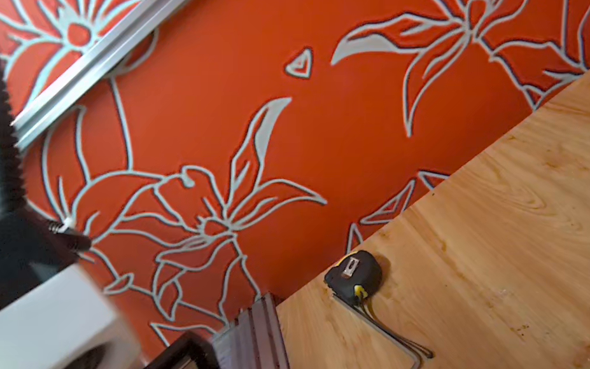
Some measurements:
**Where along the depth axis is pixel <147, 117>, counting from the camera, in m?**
0.589 meters

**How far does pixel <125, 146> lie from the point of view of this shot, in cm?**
59.6 centimeters

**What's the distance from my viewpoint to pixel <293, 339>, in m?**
0.609 meters

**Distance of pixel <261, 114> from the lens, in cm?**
62.1 centimeters

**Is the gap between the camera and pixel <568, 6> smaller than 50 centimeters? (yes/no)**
no

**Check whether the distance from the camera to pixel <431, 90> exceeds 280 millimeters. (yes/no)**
yes

